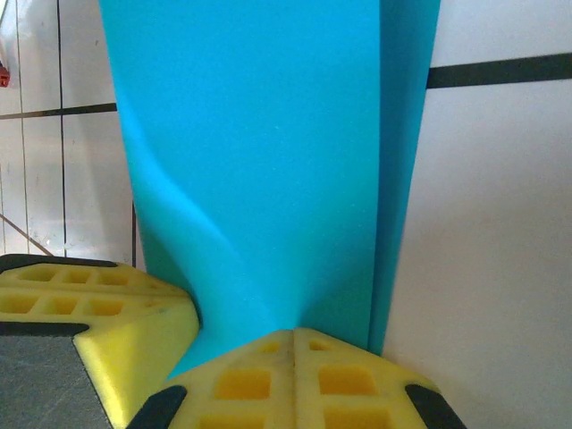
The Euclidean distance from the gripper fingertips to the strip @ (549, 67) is 8 cm.
